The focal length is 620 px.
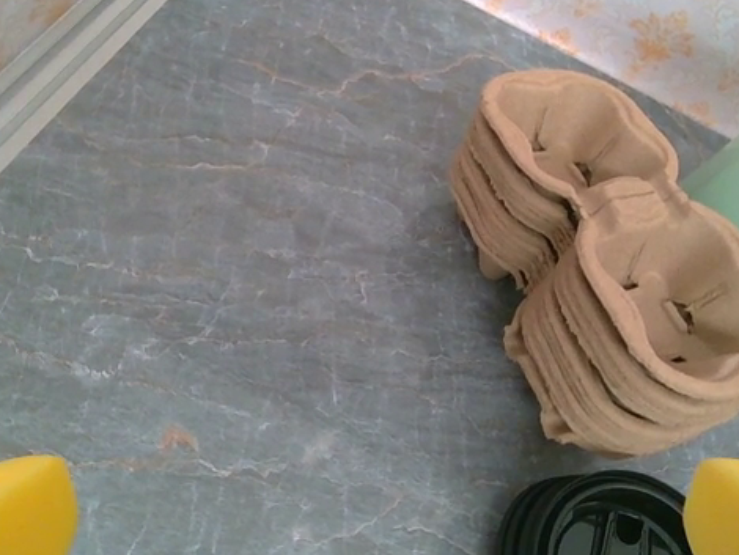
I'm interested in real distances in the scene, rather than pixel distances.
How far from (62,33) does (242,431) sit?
1.061 feet

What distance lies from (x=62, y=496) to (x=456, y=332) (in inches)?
12.50

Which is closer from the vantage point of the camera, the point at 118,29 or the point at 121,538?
the point at 121,538

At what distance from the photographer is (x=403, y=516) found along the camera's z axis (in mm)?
338

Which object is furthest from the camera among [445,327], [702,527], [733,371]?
[445,327]

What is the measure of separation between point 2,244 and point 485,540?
0.317 meters

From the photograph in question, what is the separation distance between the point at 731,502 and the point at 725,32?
21.00 inches

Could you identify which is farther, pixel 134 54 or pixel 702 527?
pixel 134 54

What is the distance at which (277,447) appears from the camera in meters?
0.338

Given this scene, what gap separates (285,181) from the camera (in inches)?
16.17

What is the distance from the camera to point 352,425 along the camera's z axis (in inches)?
13.88

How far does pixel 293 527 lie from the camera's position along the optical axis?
1.059 ft

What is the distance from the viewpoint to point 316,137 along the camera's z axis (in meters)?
0.432

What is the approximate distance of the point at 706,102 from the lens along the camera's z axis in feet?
1.797

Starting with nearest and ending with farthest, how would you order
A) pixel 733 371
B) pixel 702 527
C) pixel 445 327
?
pixel 702 527
pixel 733 371
pixel 445 327

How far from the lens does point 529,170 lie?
317 mm

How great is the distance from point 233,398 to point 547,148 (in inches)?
9.61

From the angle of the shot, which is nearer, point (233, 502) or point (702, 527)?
point (702, 527)

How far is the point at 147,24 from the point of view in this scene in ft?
1.440

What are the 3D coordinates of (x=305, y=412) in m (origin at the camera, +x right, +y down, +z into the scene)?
(-0.036, 0.076, 0.349)

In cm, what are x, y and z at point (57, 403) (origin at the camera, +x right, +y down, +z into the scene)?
(-16.1, 6.5, 32.1)

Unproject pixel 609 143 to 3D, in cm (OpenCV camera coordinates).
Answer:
(14.6, -8.2, 37.3)

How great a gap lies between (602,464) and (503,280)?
130 mm
